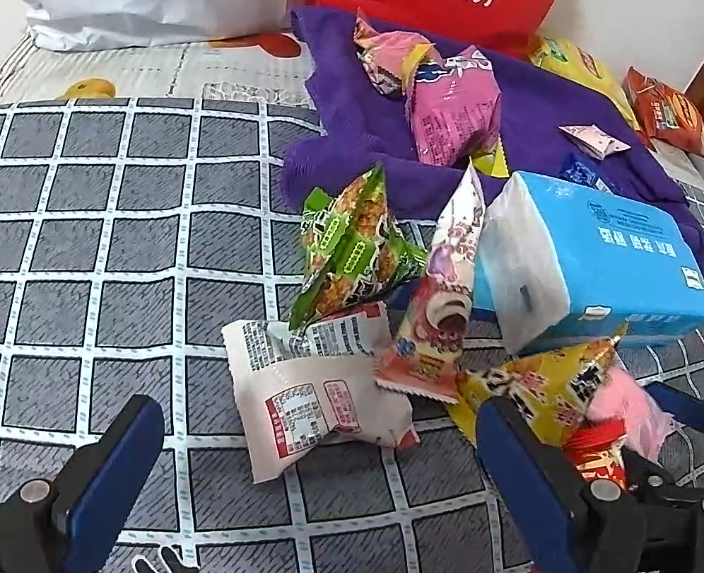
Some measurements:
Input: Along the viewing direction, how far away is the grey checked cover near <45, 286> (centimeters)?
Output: ~16.9 cm
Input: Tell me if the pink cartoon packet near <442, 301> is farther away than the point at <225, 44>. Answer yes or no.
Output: no
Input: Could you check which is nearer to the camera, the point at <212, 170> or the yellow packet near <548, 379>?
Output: the yellow packet near <548, 379>
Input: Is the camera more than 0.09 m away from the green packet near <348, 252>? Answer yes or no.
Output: yes
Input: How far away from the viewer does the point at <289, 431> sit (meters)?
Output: ~0.151 m
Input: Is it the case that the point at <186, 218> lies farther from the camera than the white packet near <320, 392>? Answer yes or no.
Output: yes
